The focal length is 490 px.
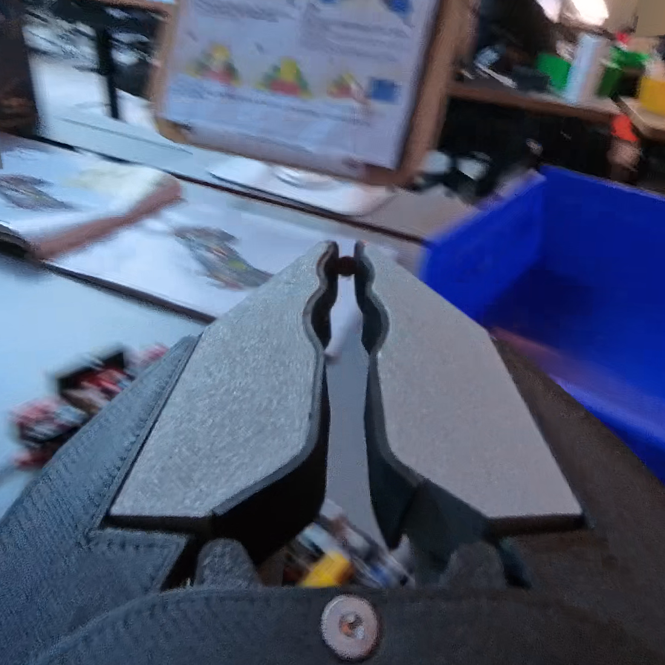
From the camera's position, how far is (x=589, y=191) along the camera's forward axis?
1.499ft

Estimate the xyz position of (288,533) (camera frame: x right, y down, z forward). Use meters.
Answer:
(-0.006, 0.029, 0.076)

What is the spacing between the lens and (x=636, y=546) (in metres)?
0.063

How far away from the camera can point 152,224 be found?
0.487m

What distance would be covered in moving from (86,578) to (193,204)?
1.751ft

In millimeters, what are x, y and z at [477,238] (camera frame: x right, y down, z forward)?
(107, -71, 347)

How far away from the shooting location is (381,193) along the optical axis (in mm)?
649

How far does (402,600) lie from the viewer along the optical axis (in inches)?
2.15

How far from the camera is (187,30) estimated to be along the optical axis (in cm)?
54.6

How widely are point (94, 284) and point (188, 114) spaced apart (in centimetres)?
26.5

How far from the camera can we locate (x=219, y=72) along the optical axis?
21.29 inches

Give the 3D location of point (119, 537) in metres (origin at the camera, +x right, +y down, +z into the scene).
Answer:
(-0.027, 0.025, 0.065)

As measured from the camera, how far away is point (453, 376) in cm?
8.7

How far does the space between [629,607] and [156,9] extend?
2313 millimetres

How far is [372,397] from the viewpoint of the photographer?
0.085 metres
